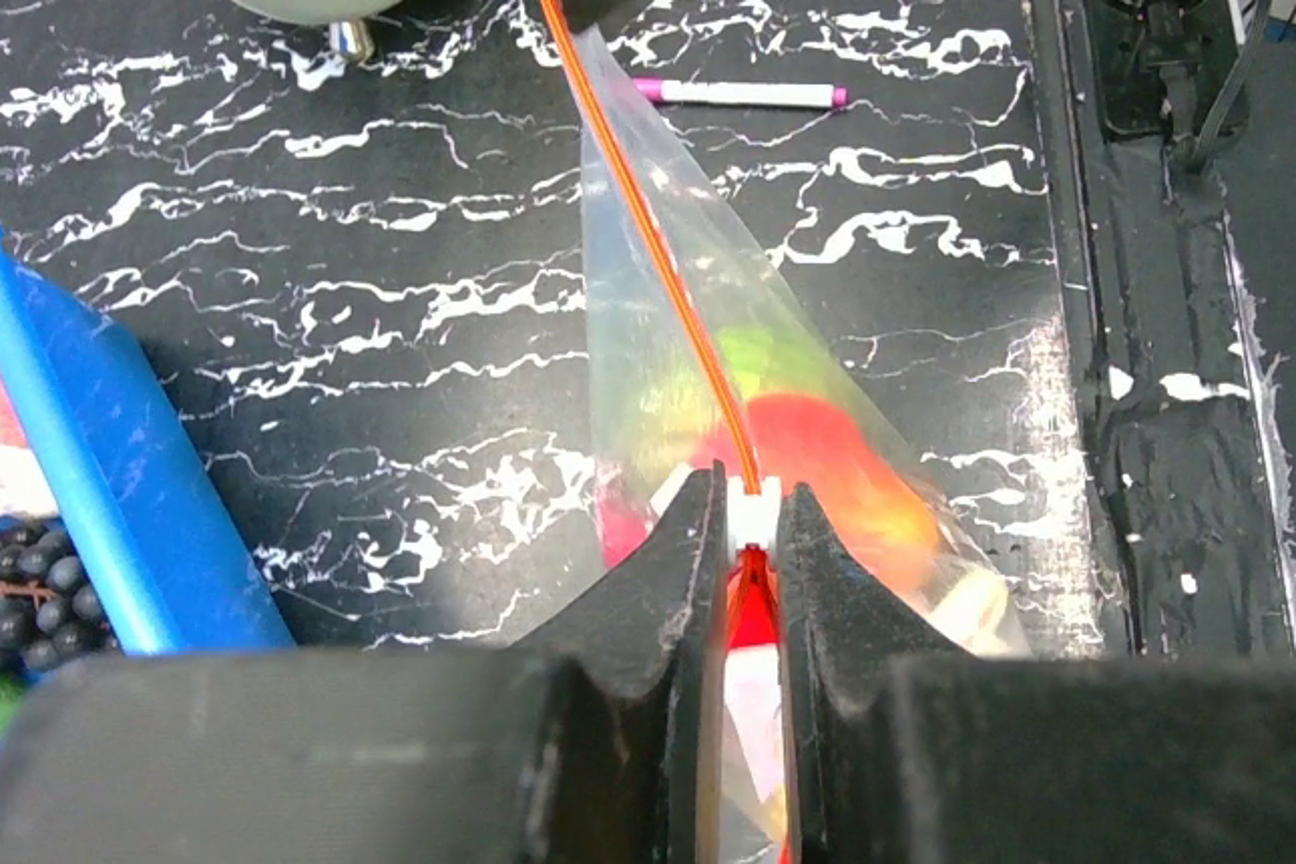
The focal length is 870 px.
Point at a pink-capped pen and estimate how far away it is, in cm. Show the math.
Position in the image: (666, 91)
Edges: (639, 89), (848, 98)
Span in pixels = sqrt((848 - 639)^2 + (98 - 89)^2) = 209 px
True span: about 11.4 cm
Distance from the camera = focal length * true span / span in pixels = 870 * 11.4 / 209 = 47.5 cm
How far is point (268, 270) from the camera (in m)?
0.483
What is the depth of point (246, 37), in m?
0.533
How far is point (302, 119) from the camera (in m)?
0.509
